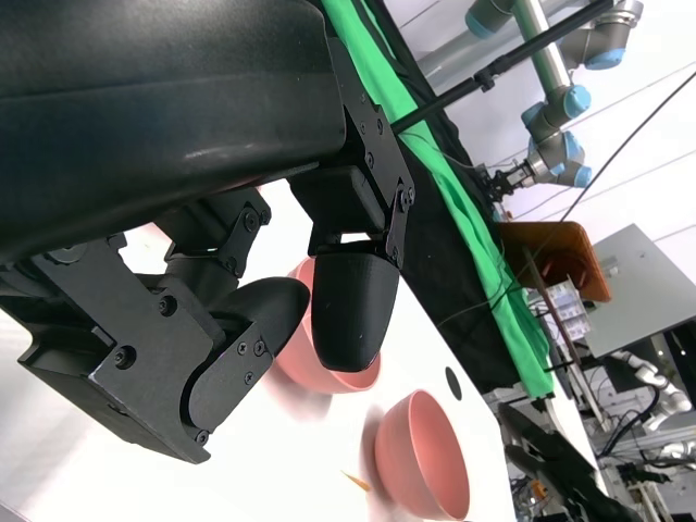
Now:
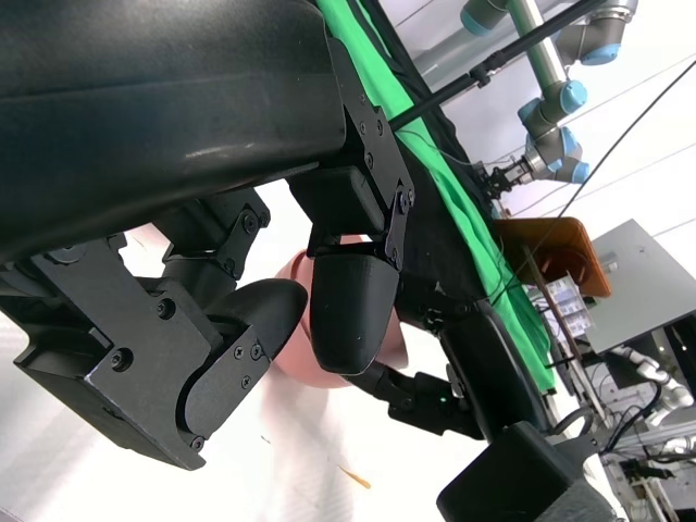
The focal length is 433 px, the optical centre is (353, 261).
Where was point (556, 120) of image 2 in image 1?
[559, 124]
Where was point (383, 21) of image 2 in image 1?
[388, 22]
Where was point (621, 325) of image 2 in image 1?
[620, 330]
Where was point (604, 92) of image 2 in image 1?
[607, 98]
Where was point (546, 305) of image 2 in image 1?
[546, 308]
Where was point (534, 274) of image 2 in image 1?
[535, 278]
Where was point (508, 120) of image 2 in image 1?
[511, 123]
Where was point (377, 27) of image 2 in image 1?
[382, 29]
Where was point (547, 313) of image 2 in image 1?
[547, 317]
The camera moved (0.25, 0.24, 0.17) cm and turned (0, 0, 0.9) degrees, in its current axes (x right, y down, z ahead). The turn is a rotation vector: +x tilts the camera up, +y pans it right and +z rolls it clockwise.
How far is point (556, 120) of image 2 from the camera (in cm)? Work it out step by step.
In image 1: (559, 124)
Lens distortion: small
Corrected for the turn = (559, 124) rotated by (0, 0, -0.9) degrees = (557, 121)
Parallax in x = 557 − 556 = 1 px, too small to triangulate
Depth by eye ≈ 118.1 cm
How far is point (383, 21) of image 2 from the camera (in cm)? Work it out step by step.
In image 1: (388, 22)
Lens distortion: small
Corrected for the turn = (388, 22) rotated by (0, 0, -0.9) degrees = (384, 21)
Parallax in x = 384 − 383 = 1 px, too small to triangulate
Depth by eye ≈ 118.4 cm
